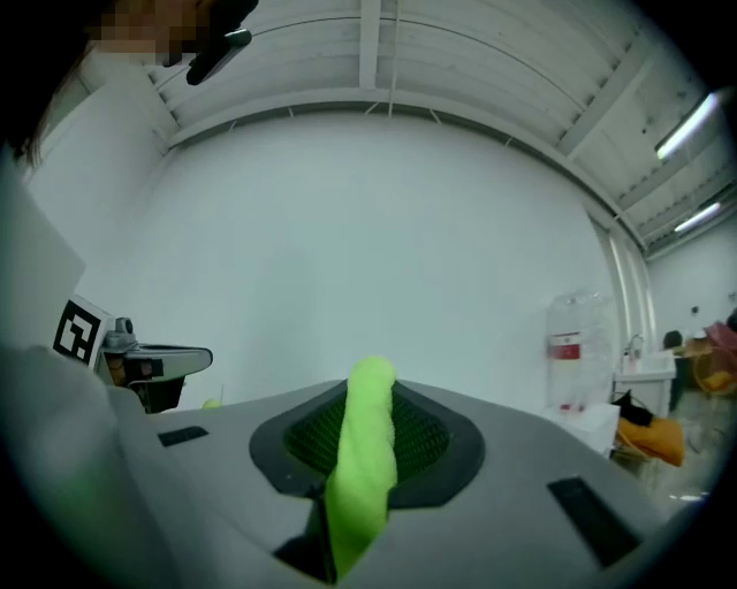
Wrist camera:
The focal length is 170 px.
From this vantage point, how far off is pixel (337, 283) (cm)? 59.9 centimetres.
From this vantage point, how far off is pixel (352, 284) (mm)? 600 millimetres.
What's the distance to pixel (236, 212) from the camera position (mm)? 661 millimetres.
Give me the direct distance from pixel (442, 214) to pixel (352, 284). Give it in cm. 51.1 centimetres.
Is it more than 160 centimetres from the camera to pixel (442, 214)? No.
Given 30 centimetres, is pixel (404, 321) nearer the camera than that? No.
